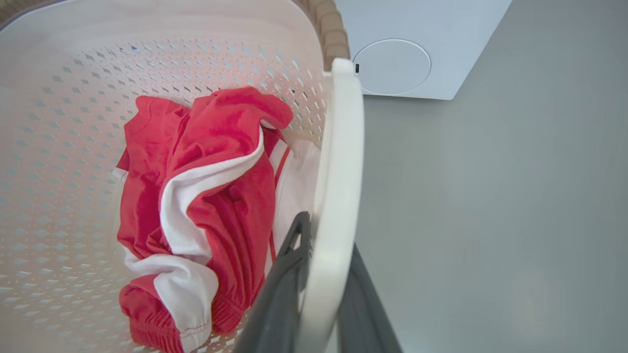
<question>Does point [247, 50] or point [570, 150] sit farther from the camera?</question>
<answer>point [570, 150]</answer>
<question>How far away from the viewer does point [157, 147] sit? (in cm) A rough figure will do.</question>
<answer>20 centimeters</answer>
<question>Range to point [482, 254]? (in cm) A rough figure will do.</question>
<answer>20 centimeters</answer>
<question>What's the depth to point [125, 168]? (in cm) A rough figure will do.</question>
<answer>22 centimeters</answer>
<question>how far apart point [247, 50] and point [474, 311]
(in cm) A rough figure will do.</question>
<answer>26 centimeters</answer>
